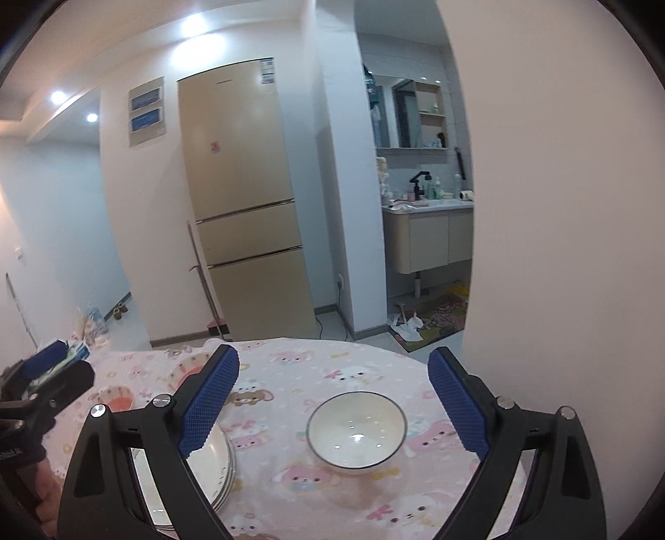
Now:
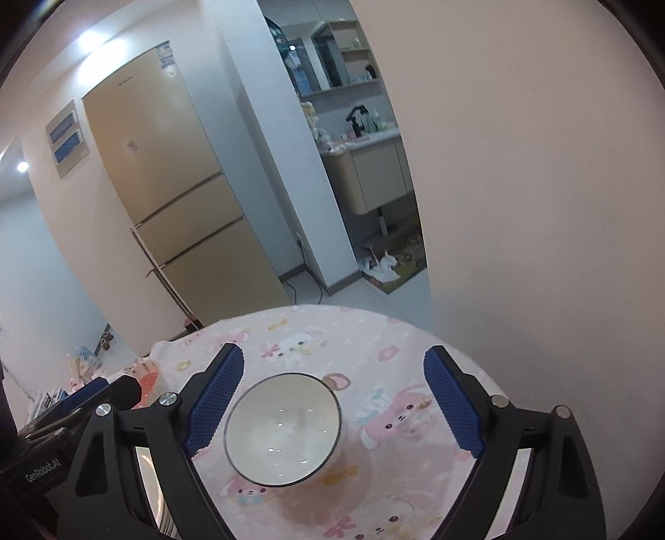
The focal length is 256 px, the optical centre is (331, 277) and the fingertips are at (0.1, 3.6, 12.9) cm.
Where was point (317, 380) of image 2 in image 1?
[388, 399]
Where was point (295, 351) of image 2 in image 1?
[355, 379]
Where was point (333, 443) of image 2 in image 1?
[397, 446]
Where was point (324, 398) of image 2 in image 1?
[393, 412]
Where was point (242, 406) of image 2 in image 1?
[324, 409]
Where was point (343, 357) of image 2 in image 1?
[395, 390]
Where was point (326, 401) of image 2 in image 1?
[394, 414]
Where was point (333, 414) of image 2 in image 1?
[400, 422]
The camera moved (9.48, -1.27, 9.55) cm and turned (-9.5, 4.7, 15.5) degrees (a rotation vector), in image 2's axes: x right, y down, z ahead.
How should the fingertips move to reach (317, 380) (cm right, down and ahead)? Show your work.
Same point in image 1: (388, 399)
Lens distortion: too large to triangulate
Estimated depth ≈ 22.7 cm
Right of the camera ≈ -1.3 cm
Down from the camera ≈ 9.7 cm
Offset = (right, down, depth) - fingertips = (-1.3, 9.7, 22.7) - (0.1, 3.6, 12.9) = (-1.4, 6.1, 9.8) cm
Between the fingers? no
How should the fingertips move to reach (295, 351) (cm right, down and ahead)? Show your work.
Same point in image 1: (355, 379)
Lens distortion: too large to triangulate
Estimated depth ≈ 35.2 cm
Right of the camera ≈ -5.1 cm
Down from the camera ≈ 10.6 cm
Offset = (right, down, depth) - fingertips = (-5.1, 10.6, 35.2) - (0.1, 3.6, 12.9) = (-5.2, 7.0, 22.3) cm
Between the fingers? no
